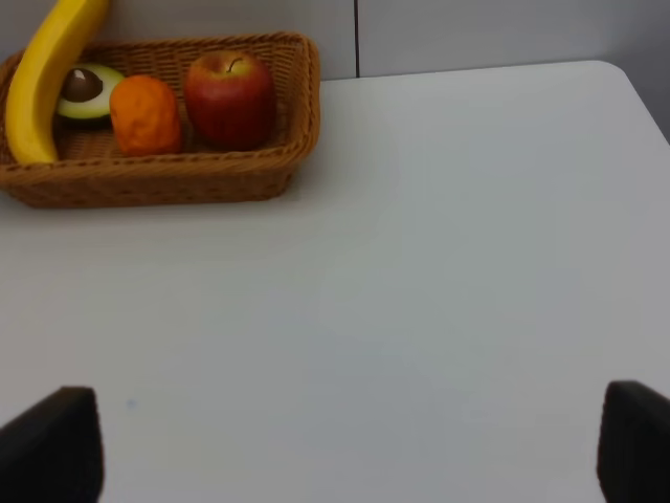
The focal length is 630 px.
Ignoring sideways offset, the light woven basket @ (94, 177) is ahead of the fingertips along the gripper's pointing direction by 38.2 centimetres.
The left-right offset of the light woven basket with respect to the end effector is 18.9 centimetres left.
